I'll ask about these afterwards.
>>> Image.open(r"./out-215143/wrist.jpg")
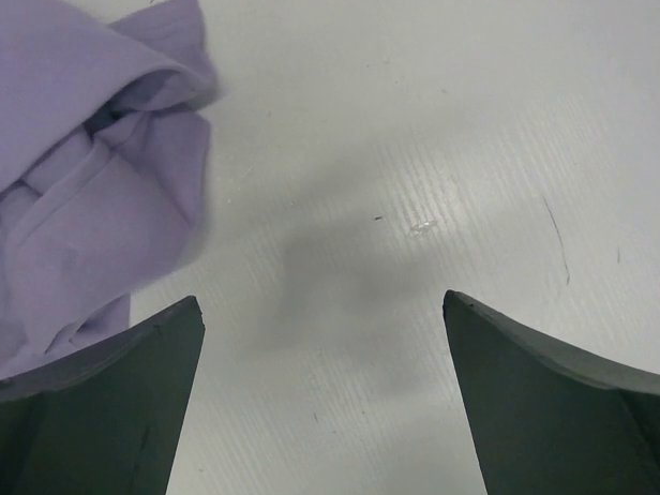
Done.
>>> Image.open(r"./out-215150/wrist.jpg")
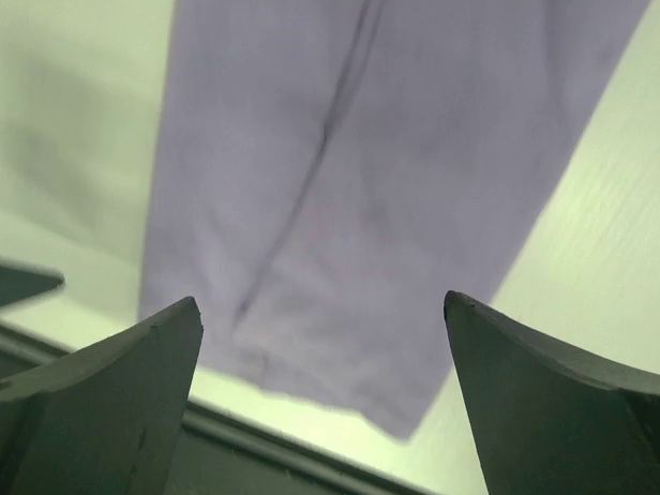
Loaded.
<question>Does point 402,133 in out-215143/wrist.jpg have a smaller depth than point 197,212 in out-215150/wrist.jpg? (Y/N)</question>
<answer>Y</answer>
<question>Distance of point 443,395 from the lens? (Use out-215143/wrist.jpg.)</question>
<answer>approx. 9.2 in</answer>
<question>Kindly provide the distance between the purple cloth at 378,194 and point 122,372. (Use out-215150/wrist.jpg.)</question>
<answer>approx. 7.4 in</answer>
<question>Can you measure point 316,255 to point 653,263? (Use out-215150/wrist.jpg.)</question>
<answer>approx. 8.0 in</answer>
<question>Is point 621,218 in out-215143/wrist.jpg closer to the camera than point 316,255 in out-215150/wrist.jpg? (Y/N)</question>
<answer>Y</answer>
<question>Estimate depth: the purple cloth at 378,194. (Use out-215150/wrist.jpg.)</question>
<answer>approx. 9.9 in</answer>
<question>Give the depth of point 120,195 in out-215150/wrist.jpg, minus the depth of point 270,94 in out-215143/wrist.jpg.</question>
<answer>2.0 in</answer>
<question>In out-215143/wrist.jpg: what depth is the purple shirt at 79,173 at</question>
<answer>approx. 7.2 in</answer>
